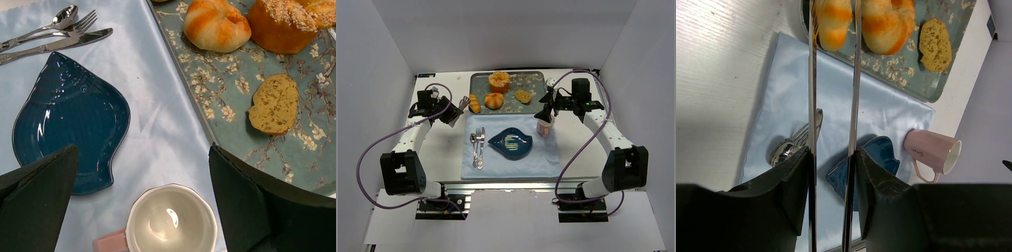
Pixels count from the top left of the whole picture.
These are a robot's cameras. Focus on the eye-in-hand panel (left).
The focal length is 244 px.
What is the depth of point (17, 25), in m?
0.413
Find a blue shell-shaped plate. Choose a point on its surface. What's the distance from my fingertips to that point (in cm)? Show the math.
Where the fingertips would meet: pixel (143, 150), depth ≈ 14.9 cm
Blue shell-shaped plate: pixel (69, 120), depth ≈ 34.9 cm
Forward = object depth - fingertip depth = 34.9 - 14.9 = 20.0 cm
Right of the fingertips ≈ -11.4 cm
Down from the fingertips ≈ -2.1 cm
Total distance = √(forward² + right² + down²) = √(20.0² + (-11.4)² + (-2.1)²) = 23.1 cm
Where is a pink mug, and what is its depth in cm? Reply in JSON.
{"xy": [172, 226], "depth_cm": 31.3}
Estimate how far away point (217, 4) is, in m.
0.394
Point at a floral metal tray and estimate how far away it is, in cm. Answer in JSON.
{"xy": [228, 89], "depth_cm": 38.5}
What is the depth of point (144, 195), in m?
0.230
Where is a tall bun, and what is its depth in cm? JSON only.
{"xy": [293, 11], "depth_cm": 33.9}
